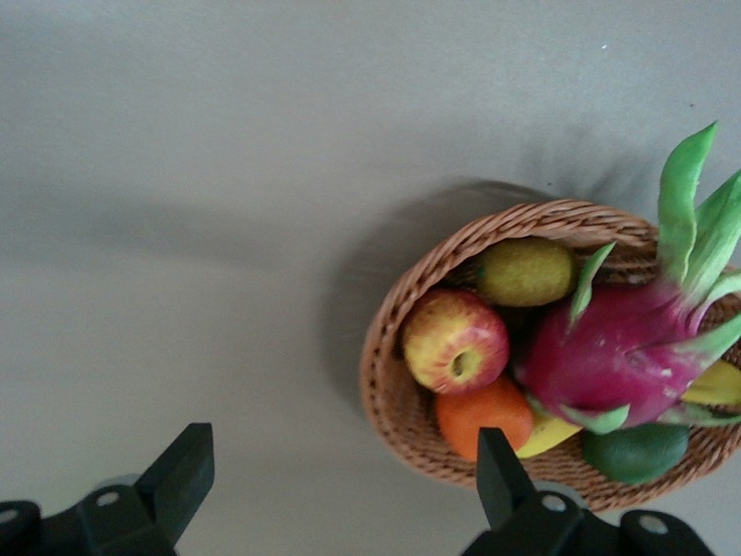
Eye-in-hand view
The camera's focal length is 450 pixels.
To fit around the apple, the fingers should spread 68 millimeters.
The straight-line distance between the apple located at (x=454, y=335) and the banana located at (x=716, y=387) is 171 millimeters.
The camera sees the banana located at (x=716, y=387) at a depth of 282 millimeters.
